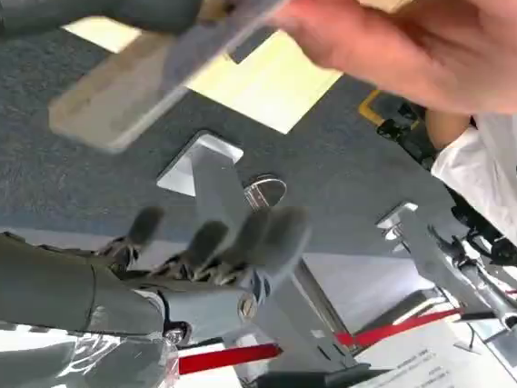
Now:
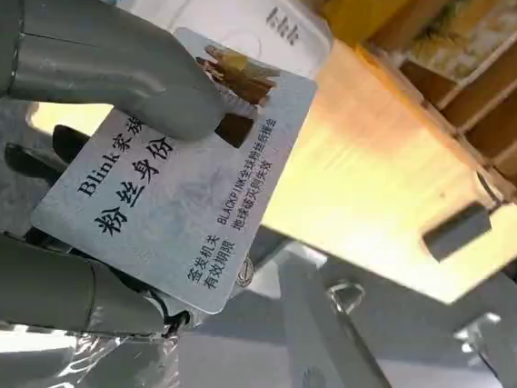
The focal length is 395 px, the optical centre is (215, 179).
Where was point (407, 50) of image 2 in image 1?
out of view
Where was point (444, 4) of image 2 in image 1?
out of view
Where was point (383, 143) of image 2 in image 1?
out of view
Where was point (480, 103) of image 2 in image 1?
out of view
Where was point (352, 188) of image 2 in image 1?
out of view
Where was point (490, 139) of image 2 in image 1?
out of view
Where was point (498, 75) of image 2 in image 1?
out of view
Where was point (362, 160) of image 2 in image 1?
out of view
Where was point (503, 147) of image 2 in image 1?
out of view
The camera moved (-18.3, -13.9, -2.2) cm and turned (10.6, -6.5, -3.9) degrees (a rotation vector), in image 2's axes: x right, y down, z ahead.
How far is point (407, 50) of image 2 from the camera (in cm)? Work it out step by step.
In image 1: out of view, so can't triangulate
Depth ≈ 17.9 cm
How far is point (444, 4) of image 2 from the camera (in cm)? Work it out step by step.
In image 1: out of view, so can't triangulate
Depth ≈ 17.5 cm
